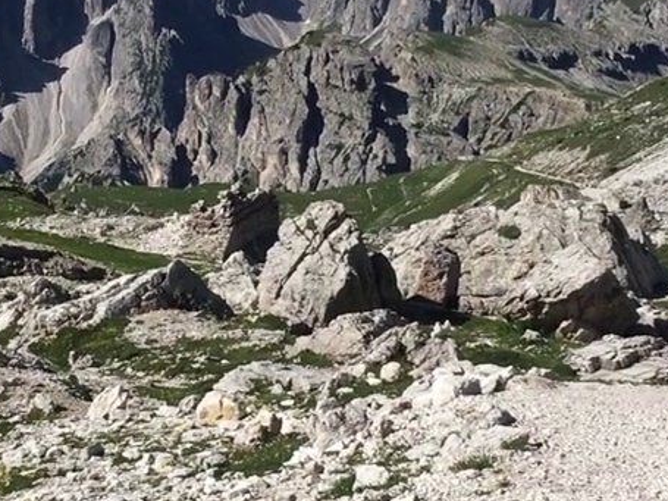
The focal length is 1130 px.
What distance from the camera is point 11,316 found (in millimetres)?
54298

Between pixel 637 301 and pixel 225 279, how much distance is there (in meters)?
21.5

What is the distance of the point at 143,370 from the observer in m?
44.3

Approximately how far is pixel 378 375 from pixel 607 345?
1095 centimetres

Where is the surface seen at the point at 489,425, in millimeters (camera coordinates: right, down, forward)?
(3724, 4309, 29065)

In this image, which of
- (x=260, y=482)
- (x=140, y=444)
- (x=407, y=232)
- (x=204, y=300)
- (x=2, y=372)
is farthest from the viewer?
(x=407, y=232)

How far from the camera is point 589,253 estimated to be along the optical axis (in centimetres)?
5340

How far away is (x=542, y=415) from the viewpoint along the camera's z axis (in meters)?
31.0

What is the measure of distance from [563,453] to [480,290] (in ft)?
97.3

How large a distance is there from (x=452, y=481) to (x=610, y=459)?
4.46 meters

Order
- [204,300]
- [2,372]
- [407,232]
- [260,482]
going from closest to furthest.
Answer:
[260,482] → [2,372] → [204,300] → [407,232]

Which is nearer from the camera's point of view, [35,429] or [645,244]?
[35,429]

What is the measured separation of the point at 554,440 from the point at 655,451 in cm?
243

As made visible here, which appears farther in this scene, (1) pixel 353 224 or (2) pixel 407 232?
(2) pixel 407 232

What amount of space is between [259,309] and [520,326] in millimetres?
12191

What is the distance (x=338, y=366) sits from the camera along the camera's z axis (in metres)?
42.1

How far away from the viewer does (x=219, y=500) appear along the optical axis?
25.7m

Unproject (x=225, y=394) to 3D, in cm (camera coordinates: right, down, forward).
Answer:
(-345, 452, 3540)

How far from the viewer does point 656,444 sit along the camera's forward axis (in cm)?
2975

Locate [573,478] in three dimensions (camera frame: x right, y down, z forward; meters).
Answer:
(4.99, 4.86, 25.53)

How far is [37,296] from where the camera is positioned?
56817mm

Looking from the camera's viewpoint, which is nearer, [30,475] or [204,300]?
[30,475]

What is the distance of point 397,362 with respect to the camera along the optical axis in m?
40.9
